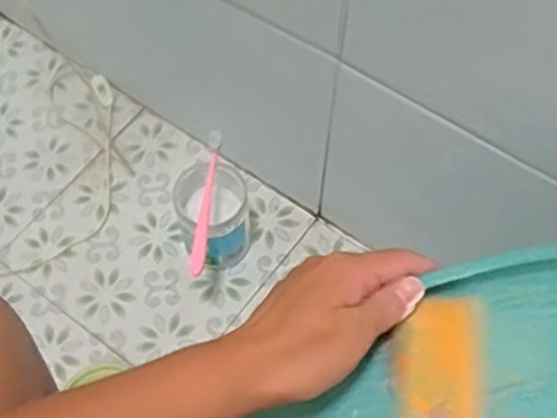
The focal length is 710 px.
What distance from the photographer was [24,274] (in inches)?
35.25

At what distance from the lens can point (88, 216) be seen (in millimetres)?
932

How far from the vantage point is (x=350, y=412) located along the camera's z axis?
40.4 centimetres

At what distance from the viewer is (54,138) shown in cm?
99.3

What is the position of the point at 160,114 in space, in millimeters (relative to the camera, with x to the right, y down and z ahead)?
(-170, -134, 1012)

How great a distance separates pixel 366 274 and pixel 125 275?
571 mm

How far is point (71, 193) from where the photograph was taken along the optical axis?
0.948 m

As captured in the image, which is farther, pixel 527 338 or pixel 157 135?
pixel 157 135

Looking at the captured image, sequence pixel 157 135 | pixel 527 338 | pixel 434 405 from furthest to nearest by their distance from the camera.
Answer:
pixel 157 135 > pixel 527 338 > pixel 434 405

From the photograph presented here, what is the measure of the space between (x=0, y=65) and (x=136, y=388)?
2.790 ft

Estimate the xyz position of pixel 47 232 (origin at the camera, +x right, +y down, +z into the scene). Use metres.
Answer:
(-0.305, 0.031, 0.920)

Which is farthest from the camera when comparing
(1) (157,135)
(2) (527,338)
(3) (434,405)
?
(1) (157,135)

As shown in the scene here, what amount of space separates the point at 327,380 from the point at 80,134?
737 mm

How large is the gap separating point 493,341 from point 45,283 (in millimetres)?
648

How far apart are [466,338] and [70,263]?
64.4 centimetres

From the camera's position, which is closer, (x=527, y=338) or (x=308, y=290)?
(x=308, y=290)

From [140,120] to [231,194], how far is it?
0.683 feet

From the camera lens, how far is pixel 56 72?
1034mm

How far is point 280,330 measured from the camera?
35.6 centimetres

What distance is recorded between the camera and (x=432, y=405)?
36.1cm

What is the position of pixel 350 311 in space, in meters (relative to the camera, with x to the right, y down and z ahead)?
(0.036, 0.052, 0.360)

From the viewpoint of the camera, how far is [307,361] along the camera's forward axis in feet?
1.144

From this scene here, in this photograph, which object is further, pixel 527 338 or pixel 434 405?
pixel 527 338
